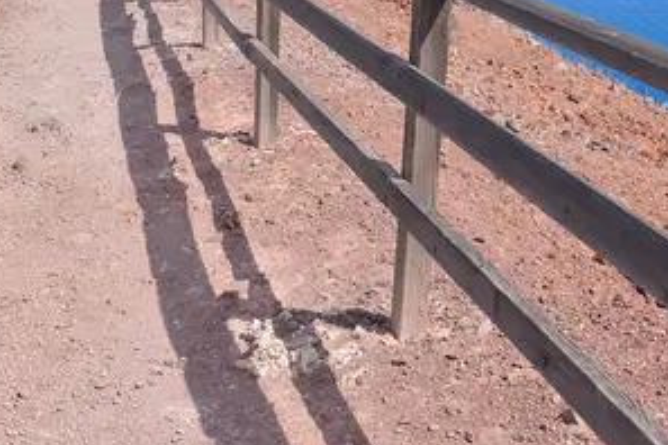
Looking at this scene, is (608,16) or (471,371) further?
(608,16)

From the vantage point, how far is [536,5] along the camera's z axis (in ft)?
10.8

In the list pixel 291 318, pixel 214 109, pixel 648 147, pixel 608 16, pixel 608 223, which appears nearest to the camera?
pixel 608 223

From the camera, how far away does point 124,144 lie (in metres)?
7.01

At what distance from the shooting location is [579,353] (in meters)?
3.06

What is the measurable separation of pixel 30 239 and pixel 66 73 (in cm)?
312

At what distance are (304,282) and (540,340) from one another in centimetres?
209

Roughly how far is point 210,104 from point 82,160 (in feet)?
3.60

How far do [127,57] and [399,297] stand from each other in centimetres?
485

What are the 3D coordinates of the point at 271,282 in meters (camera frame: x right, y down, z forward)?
(-0.25, 0.24, 5.23)

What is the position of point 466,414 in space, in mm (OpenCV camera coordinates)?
(419, 611, 4249)

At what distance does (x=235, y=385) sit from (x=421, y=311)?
714 mm

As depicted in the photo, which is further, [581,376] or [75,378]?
[75,378]

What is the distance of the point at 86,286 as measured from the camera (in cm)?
525

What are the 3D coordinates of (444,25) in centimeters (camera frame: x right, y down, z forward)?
(34, -61, 408)

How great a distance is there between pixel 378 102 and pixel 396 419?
388 centimetres

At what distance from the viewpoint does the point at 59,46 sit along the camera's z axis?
374 inches

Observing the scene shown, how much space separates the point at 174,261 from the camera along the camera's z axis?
5487 mm

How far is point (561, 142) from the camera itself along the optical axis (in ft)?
27.8

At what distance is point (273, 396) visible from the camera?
4.41 meters

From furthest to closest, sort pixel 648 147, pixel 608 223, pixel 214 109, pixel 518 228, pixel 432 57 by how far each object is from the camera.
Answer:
pixel 648 147, pixel 214 109, pixel 518 228, pixel 432 57, pixel 608 223

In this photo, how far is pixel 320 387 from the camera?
447cm

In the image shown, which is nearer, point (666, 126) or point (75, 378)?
point (75, 378)
